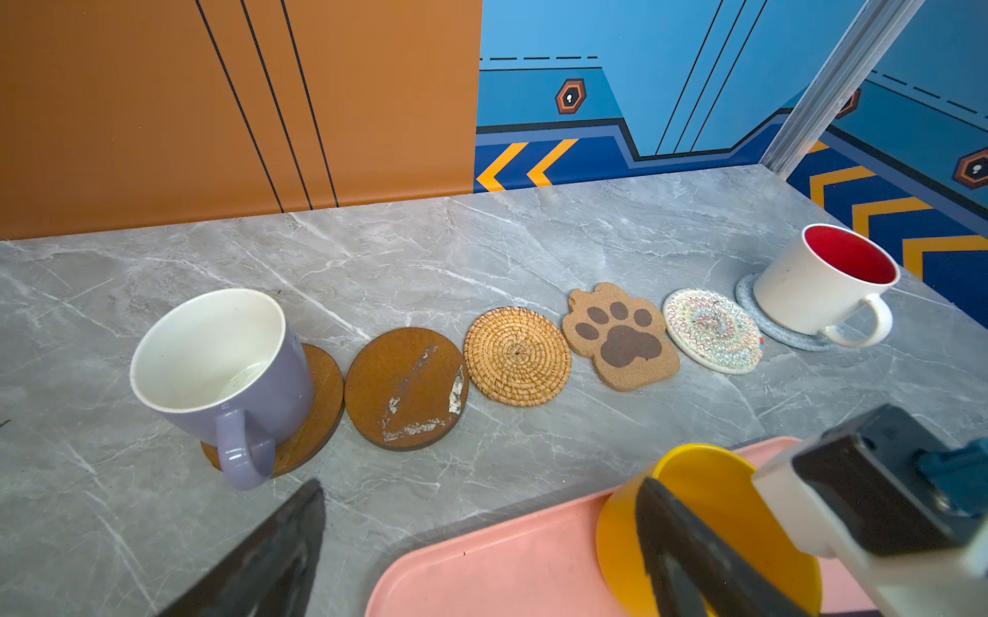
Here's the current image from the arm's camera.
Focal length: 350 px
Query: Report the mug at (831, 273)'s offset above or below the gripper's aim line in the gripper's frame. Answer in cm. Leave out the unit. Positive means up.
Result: -3.6
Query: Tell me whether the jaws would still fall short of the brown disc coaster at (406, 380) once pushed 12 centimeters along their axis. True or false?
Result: True
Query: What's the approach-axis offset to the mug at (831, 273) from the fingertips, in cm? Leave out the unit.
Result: 23.8
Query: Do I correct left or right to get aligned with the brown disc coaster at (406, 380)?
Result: left
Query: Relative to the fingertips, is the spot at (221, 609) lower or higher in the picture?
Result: Lower
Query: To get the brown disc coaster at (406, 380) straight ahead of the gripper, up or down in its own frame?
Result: down
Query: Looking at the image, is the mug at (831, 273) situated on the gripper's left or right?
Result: right
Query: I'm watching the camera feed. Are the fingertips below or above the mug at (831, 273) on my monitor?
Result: Below
